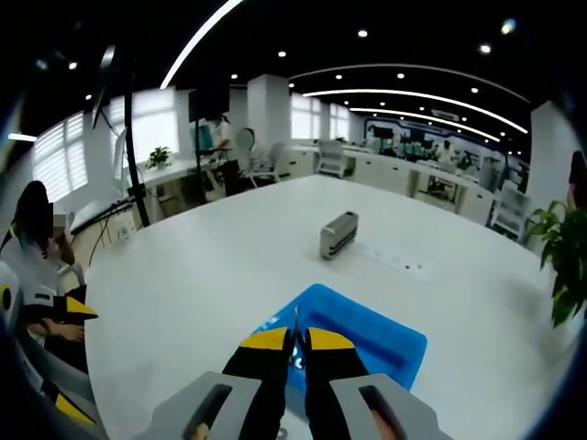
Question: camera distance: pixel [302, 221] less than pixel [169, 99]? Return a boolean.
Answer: True

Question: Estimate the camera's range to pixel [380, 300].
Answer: Pixel [380, 300] lies at roughly 29 centimeters from the camera.

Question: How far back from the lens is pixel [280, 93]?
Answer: The depth of pixel [280, 93] is 344 centimeters.

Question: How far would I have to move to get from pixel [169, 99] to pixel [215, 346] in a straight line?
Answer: The 3D distance between pixel [169, 99] and pixel [215, 346] comes to 477 centimeters.

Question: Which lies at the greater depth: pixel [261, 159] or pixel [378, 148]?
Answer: Of pixel [261, 159] and pixel [378, 148], the more remote from the camera is pixel [378, 148].

